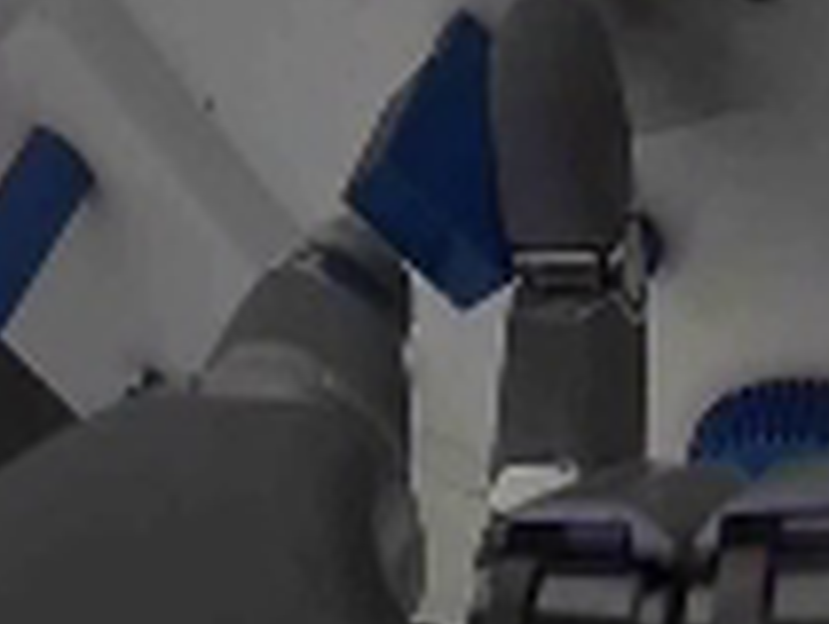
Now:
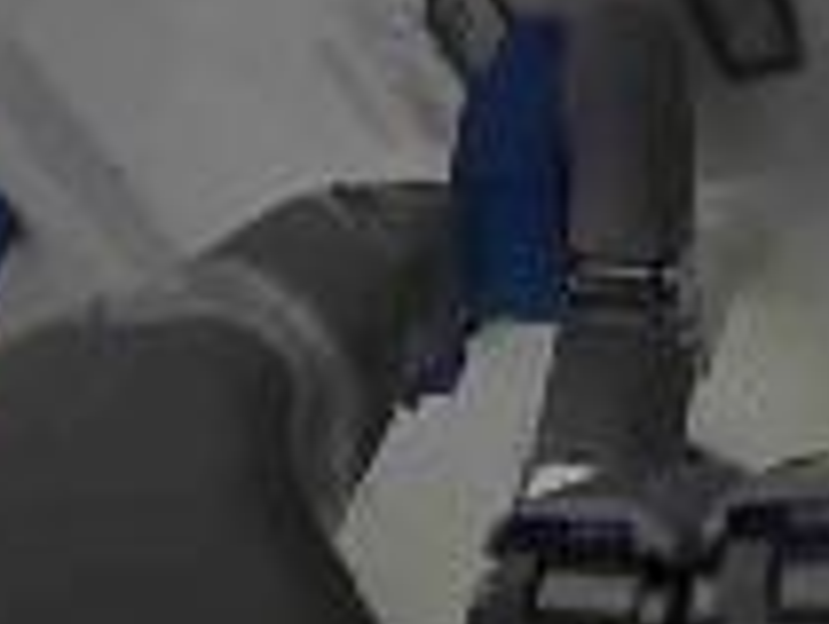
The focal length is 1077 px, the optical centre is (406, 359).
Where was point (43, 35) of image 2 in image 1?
out of view
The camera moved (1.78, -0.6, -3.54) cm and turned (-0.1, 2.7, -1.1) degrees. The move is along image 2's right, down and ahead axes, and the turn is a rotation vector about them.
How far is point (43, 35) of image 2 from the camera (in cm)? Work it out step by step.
Match in image 1: out of view, so can't triangulate
Depth by eye: about 20.9 cm
